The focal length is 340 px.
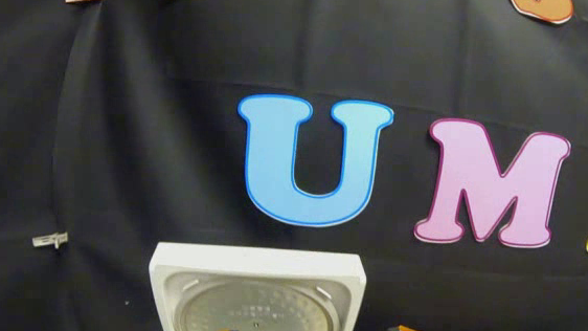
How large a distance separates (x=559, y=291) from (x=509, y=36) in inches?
29.10

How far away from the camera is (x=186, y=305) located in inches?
13.64

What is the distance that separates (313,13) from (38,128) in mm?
736

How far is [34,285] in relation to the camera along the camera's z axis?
0.613 m

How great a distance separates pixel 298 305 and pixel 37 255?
2.396 ft

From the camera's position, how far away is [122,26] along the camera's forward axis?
74.0 centimetres

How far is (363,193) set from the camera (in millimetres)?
698

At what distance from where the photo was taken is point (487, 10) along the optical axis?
0.593 metres

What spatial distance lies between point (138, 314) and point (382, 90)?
949 millimetres

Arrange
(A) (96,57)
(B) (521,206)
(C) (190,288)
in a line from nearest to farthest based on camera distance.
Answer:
(C) (190,288), (B) (521,206), (A) (96,57)

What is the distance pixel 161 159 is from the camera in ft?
2.503

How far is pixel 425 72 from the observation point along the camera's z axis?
0.646 metres

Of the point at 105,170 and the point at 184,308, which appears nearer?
the point at 184,308

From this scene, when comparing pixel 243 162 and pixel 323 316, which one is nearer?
pixel 323 316

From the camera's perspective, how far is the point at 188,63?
742 mm

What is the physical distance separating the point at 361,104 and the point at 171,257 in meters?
0.516

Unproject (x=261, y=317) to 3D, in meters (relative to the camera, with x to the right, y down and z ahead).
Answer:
(-0.042, 0.208, 0.365)

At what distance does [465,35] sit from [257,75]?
474mm

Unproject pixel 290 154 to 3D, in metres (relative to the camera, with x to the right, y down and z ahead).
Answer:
(-0.008, -0.027, 0.720)

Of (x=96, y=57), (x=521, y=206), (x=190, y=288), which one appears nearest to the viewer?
(x=190, y=288)

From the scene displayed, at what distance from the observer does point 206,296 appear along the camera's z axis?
13.58 inches

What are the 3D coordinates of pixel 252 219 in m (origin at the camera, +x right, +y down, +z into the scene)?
(-0.096, 0.140, 0.755)

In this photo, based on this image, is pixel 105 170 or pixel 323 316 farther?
pixel 105 170
